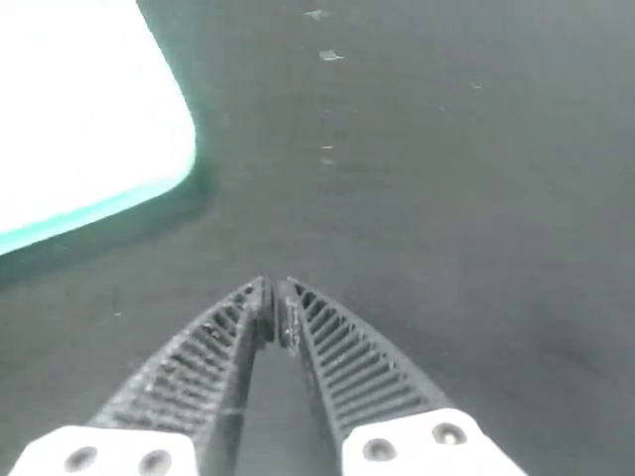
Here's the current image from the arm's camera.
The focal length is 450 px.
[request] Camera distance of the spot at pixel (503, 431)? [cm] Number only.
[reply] 16.5
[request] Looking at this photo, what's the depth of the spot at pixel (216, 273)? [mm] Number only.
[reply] 177
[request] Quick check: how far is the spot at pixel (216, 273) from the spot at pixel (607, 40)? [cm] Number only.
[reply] 27.9
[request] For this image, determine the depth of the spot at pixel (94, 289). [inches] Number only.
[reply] 6.6
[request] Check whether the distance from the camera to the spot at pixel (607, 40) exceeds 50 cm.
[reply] no
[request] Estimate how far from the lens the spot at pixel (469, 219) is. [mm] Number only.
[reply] 205
